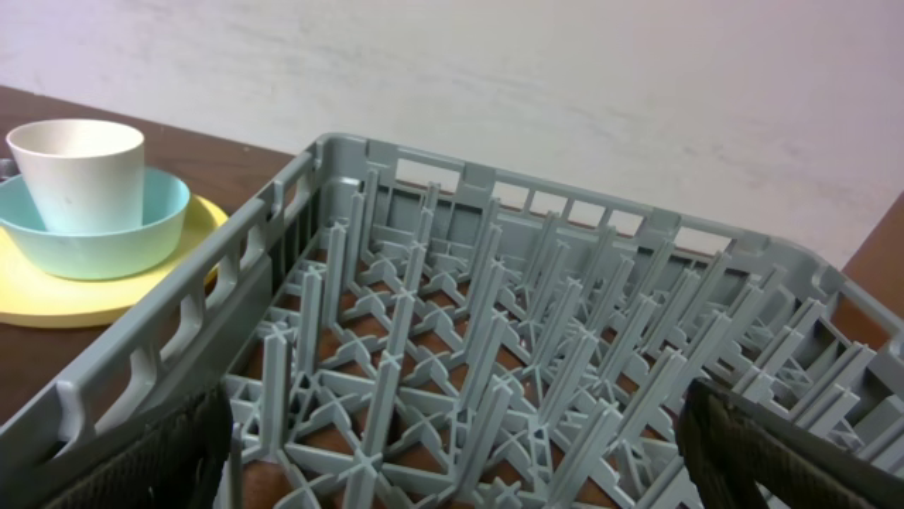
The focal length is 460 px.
Turning the photo 90 degrees so its left edge becomes the bottom, would the white cup seen at (x=79, y=205) be above or below the gripper?
below
Someone directly behind the camera, looking where it looks, wants to face the light blue bowl seen at (x=74, y=255). Should they turn left or right?
left
Does the white cup seen at (x=79, y=205) fall inside the left half of the frame?
yes
